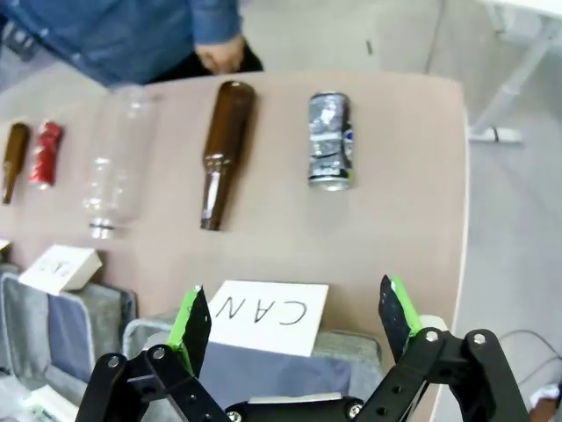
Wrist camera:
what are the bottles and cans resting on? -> a beige tabletop
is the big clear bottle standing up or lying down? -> lying down
Would the spot at pixel (330,141) be more than 20 centimeters from the camera in this shot? (Y/N) -> Y
What's the straight distance from the spot at pixel (330,141) over to point (462,322)? Reply in plain English. -> As the crow flies, the spot at pixel (330,141) to point (462,322) is 113 centimeters.
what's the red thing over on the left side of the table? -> a crushed can
